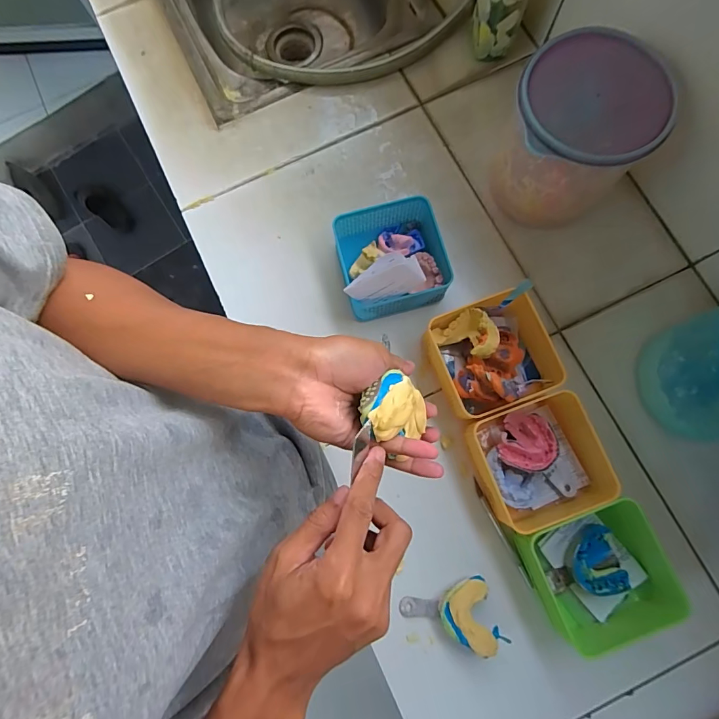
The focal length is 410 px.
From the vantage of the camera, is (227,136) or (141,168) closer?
(227,136)

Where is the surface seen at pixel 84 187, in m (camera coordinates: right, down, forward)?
(-1.048, -0.657, 1.535)

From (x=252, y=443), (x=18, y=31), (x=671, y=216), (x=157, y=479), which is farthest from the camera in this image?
(x=18, y=31)

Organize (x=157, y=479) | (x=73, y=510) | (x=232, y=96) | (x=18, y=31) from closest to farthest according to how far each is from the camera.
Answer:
(x=73, y=510)
(x=157, y=479)
(x=232, y=96)
(x=18, y=31)

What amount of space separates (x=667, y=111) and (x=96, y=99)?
1.775 meters

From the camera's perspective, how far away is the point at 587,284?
0.569 meters

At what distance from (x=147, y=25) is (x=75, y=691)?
88.1 centimetres

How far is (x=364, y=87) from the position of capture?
2.072 feet

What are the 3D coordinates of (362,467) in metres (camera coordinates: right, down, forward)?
(0.002, 0.073, 0.274)

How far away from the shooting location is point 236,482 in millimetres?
327

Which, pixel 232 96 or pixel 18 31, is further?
pixel 18 31

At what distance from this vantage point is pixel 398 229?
1.820 ft

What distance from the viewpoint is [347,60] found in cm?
64.5

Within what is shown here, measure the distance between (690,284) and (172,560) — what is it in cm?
68.6

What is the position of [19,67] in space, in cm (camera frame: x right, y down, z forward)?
(-132.2, -113.2, 156.1)

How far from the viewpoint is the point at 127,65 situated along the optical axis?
25.65 inches

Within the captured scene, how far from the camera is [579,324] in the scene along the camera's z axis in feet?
1.810

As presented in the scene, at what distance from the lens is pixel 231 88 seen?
0.640 m

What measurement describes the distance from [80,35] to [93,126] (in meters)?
0.285

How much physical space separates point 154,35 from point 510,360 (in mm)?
762

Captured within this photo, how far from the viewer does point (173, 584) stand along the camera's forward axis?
0.227 m

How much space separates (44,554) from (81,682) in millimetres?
55

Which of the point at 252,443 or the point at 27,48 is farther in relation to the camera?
the point at 27,48
